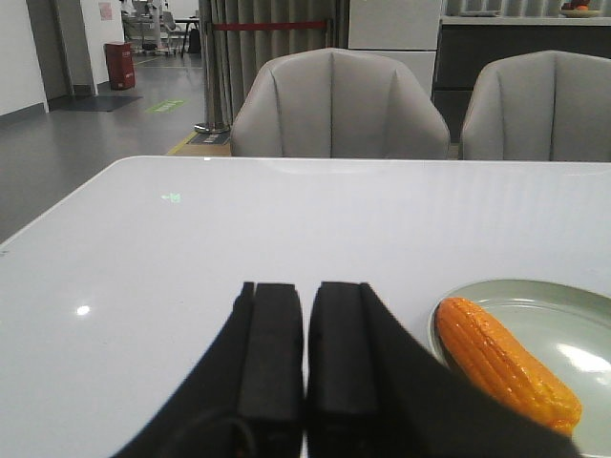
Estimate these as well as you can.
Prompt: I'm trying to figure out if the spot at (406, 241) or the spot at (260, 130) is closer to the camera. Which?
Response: spot at (406, 241)

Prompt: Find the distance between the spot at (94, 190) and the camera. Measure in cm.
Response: 73.1

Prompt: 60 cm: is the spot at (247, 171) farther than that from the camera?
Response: Yes.

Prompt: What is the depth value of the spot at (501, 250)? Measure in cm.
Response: 54.6

